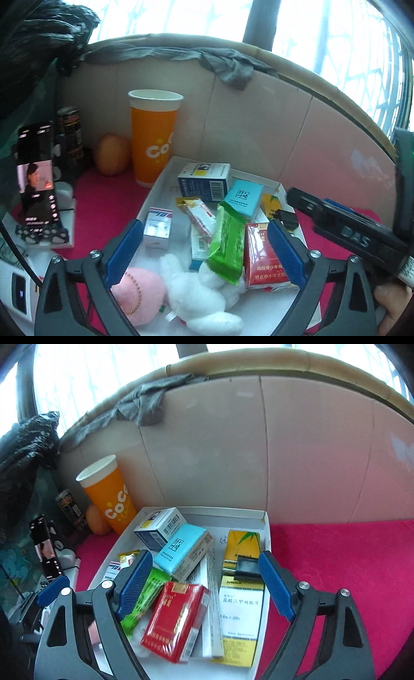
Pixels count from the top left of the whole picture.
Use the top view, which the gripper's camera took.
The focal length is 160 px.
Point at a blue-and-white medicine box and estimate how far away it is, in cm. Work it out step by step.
Location: (204, 181)
Edges: (178, 181), (228, 183)
Apparent span = √((228 − 178)² + (183 − 181)²) = 50 px
Real span ≈ 8.1 cm
Depth = focal length × real span ÷ apparent span = 160 × 8.1 ÷ 50 = 25.9 cm
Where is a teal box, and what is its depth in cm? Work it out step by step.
Location: (242, 200)
Edges: (228, 191), (259, 202)
Apparent span = √((259 − 228)² + (202 − 191)²) = 33 px
Real span ≈ 5.0 cm
Depth = focal length × real span ÷ apparent span = 160 × 5.0 ÷ 33 = 24.2 cm
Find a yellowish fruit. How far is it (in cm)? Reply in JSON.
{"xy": [112, 155], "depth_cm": 25.1}
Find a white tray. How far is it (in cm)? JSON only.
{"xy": [158, 186], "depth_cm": 25.1}
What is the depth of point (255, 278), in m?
0.135
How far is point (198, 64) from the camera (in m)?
0.228
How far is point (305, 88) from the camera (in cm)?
25.0
